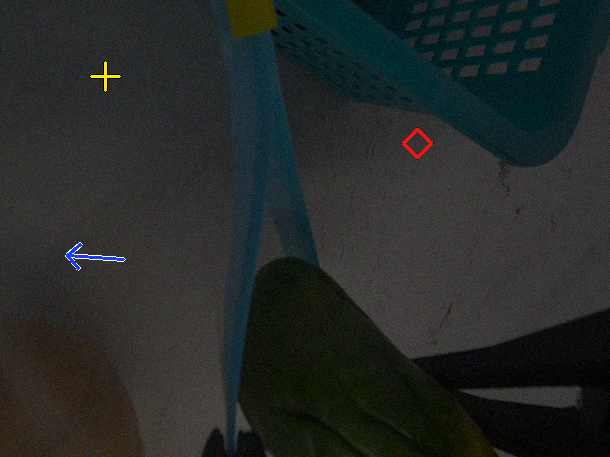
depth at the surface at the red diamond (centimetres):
30.3
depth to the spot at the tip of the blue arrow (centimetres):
18.9
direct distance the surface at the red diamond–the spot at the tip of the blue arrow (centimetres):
22.5
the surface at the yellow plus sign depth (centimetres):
19.1
